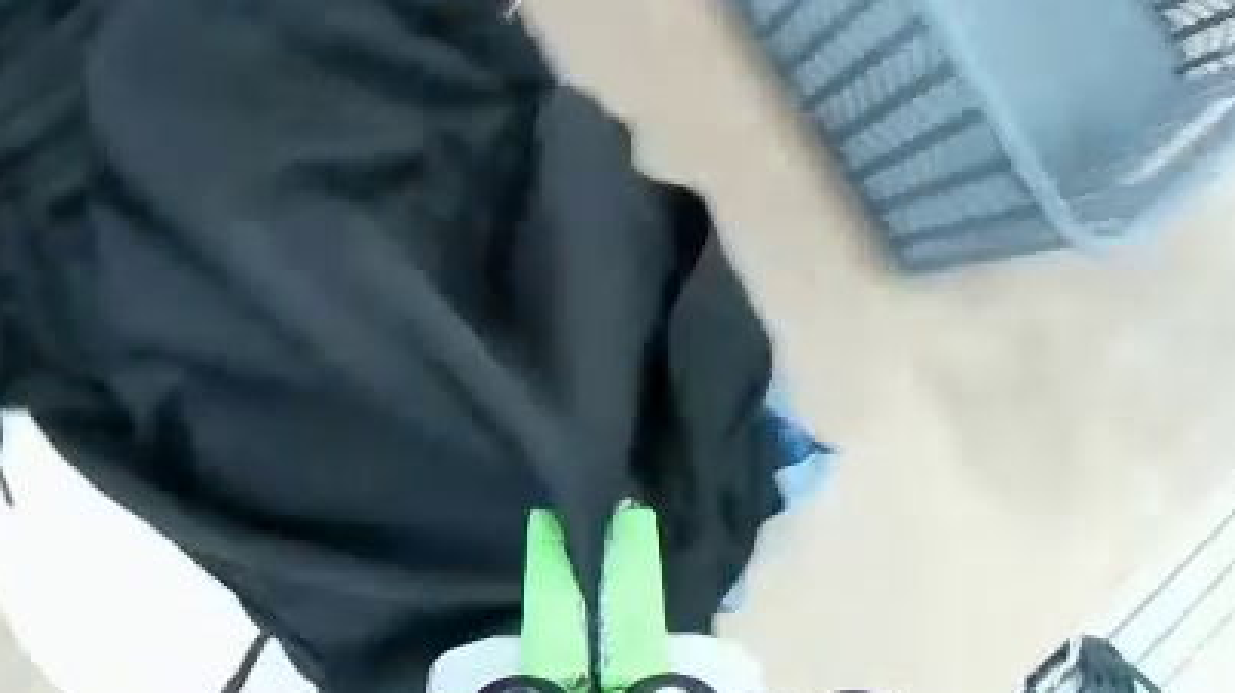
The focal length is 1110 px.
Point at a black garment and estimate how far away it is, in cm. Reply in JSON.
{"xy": [246, 197], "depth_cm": 25.6}
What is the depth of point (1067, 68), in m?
0.480
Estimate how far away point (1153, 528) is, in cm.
45.4
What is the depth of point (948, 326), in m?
0.450
